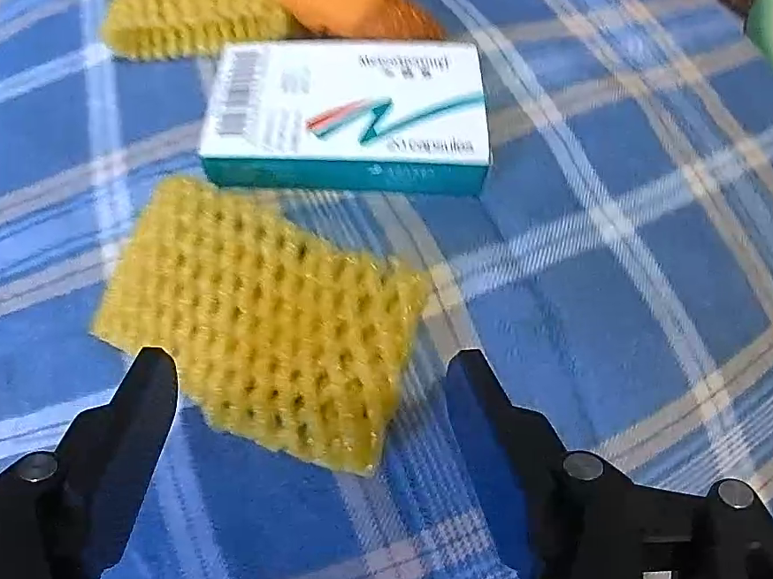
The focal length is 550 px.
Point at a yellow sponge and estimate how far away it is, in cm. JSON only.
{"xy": [286, 337], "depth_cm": 13.9}
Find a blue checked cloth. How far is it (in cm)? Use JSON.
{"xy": [669, 269], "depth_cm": 15.1}
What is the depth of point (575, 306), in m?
0.148
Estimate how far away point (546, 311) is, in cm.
14.9
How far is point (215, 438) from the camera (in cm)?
14.0
